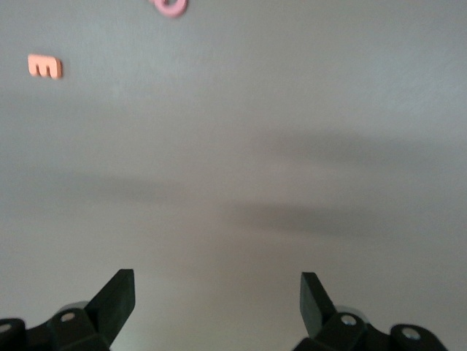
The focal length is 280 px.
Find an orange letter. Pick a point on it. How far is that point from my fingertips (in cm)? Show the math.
Where the fingertips would meet: at (218, 285), depth: about 16.4 cm
Orange letter: at (45, 66), depth: about 30.6 cm
Ahead = object depth - fingertip depth = 30.6 - 16.4 = 14.2 cm
Right of the fingertips: about -19.8 cm
Down from the fingertips: about -18.4 cm
Total distance = sqrt(ahead^2 + right^2 + down^2) = sqrt(14.2^2 + (-19.8)^2 + (-18.4)^2) = 30.5 cm
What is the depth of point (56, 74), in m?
0.31
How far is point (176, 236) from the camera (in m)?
0.36
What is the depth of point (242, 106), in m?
0.31
